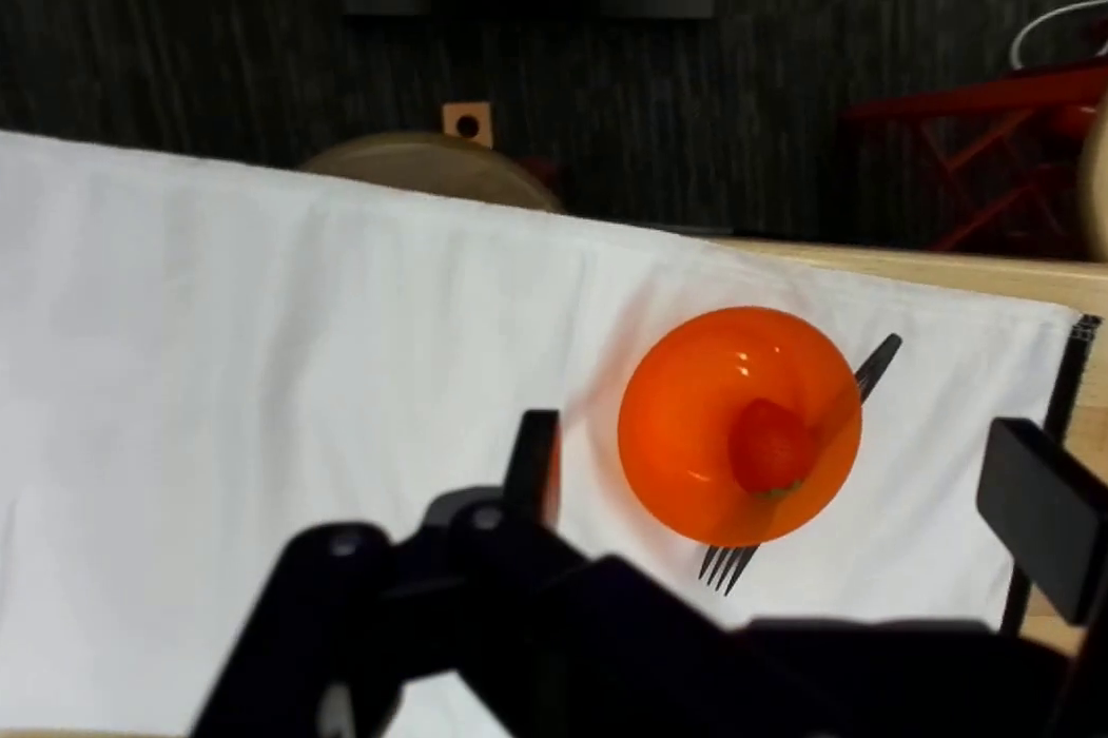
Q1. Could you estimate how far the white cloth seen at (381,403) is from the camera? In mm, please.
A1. 394 mm

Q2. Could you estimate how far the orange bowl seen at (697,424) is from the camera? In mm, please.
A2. 397 mm

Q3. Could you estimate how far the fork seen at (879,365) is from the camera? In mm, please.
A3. 417 mm

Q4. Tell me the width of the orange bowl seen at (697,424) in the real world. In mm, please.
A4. 123 mm

